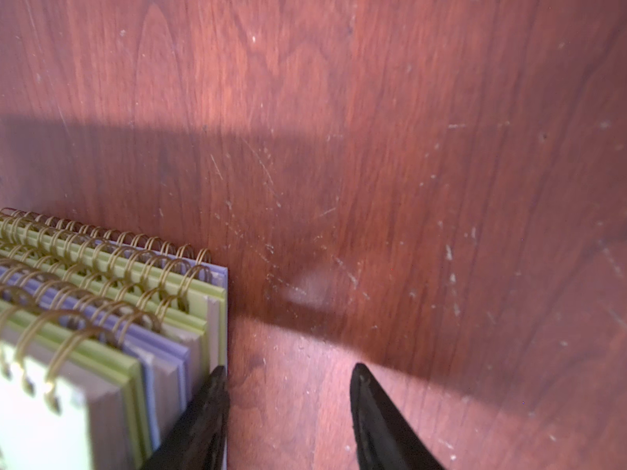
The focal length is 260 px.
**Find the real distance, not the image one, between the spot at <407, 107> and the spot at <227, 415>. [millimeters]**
Around 112 millimeters

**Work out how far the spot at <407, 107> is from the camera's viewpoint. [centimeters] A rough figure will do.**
Around 8 centimeters

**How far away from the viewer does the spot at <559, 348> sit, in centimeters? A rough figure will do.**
Around 9 centimeters

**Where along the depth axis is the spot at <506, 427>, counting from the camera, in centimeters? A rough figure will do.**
Around 10 centimeters

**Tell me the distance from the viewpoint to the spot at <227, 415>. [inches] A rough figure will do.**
Around 4 inches

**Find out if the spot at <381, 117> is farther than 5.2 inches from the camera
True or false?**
False

